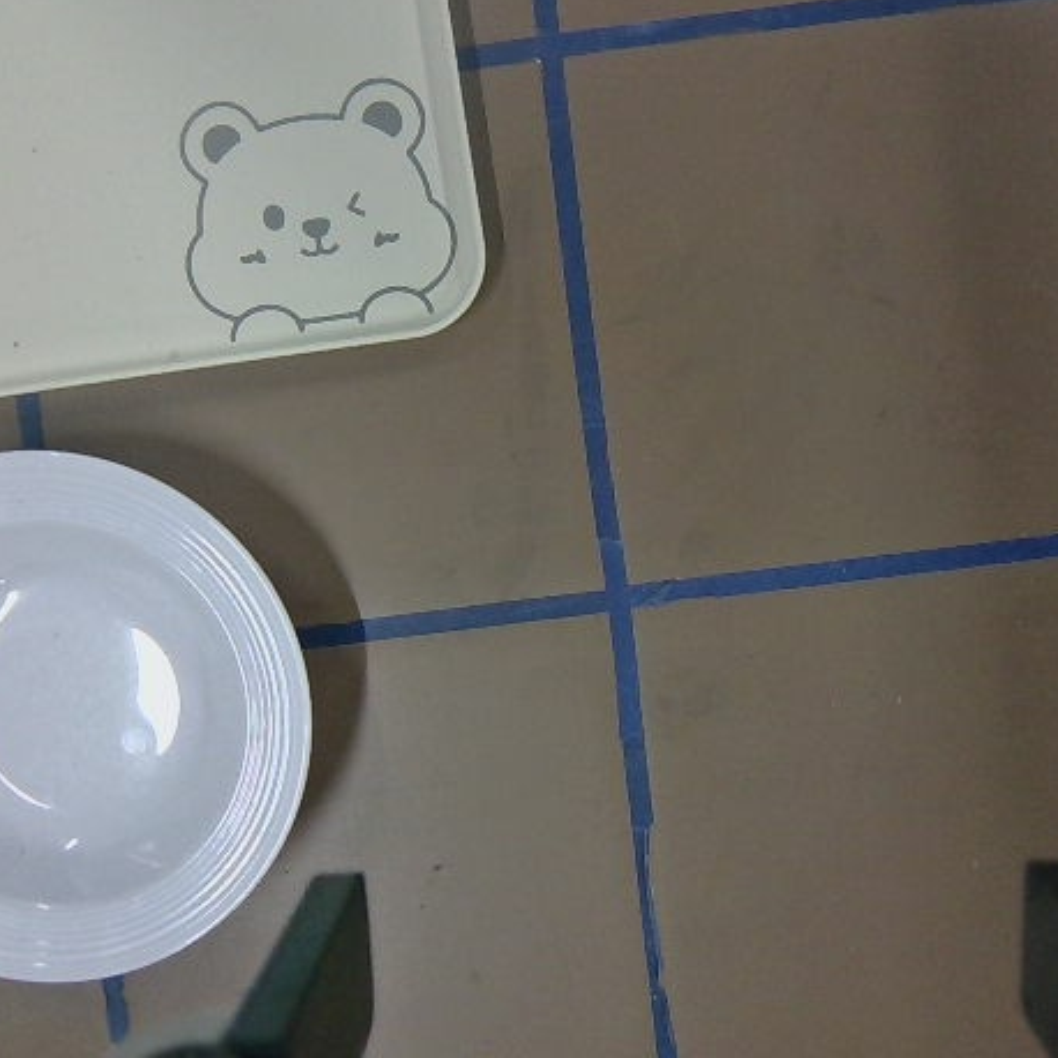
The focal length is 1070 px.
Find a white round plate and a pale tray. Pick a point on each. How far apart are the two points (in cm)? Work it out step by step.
White round plate: pixel (63, 714), depth ≈ 47.3 cm
Pale tray: pixel (100, 137), depth ≈ 45.9 cm
Gap across the image ≈ 25.1 cm
Depth gap = 47.3 − 45.9 = 1.4 cm
Distance = √(gap across the image² + depth gap²) = √(25.1² + 1.4²) = 25.1 cm
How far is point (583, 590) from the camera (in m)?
0.474
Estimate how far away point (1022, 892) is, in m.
0.482
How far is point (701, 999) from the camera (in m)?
0.487
